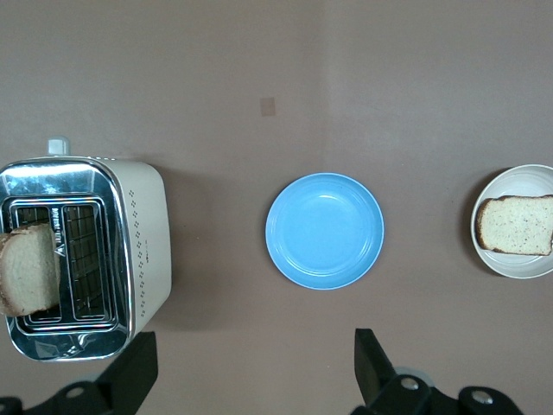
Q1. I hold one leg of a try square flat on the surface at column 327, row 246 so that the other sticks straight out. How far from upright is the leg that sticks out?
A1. About 2 deg

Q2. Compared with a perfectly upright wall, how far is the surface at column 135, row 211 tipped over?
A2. About 2 deg

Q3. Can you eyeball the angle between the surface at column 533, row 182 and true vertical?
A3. About 82 deg

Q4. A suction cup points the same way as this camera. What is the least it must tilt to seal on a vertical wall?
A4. About 84 deg

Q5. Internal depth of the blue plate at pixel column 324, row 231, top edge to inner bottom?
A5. About 0.013 meters

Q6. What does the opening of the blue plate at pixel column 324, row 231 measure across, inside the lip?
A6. About 0.184 meters

